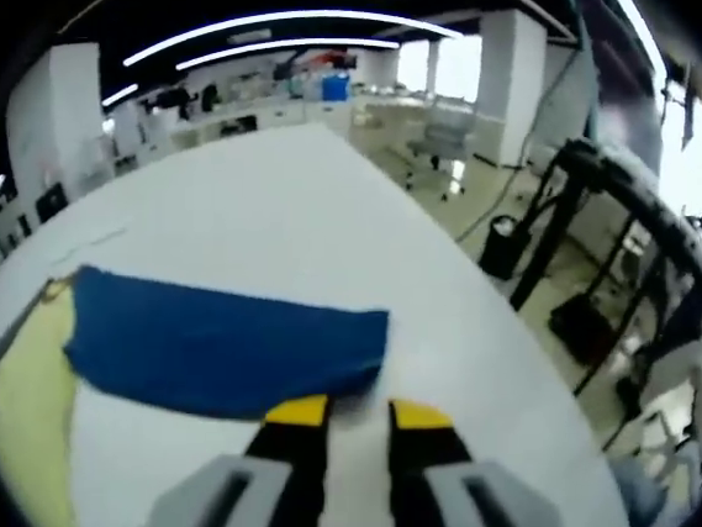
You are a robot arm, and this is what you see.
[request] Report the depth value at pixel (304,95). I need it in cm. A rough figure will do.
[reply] Approx. 233 centimeters
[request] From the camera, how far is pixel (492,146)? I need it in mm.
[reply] Approx. 2954 millimeters
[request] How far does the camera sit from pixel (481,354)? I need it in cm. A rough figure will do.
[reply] Approx. 16 centimeters
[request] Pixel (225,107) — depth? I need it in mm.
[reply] Approx. 3903 millimeters
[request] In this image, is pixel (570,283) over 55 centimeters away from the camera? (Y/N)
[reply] Y
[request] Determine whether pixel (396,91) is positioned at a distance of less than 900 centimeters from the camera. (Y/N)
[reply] Y
